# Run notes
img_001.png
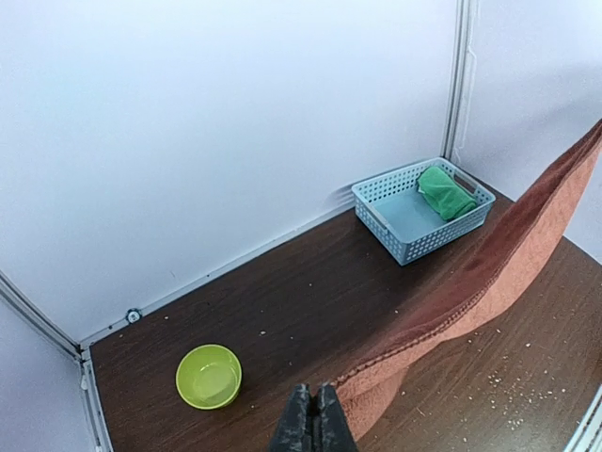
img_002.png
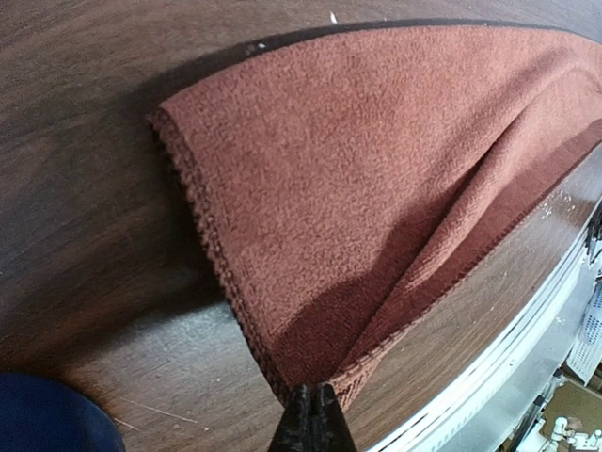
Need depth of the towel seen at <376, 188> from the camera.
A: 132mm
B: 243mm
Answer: A
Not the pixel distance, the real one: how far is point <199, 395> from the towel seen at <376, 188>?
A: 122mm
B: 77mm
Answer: A
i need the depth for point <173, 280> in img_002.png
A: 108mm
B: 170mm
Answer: A
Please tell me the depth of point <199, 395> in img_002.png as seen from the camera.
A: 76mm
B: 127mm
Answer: B
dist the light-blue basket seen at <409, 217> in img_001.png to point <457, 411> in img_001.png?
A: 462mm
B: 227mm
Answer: A
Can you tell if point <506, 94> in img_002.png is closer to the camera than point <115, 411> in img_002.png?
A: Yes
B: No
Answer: B
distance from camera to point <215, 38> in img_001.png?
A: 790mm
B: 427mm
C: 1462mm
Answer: B
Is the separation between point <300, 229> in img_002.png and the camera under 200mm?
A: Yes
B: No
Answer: A
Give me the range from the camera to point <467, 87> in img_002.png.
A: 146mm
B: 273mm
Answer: A
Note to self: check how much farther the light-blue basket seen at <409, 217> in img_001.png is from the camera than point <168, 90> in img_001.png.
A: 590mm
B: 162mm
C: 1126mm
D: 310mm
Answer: D
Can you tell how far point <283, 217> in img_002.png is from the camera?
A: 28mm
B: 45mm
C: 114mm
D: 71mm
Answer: C
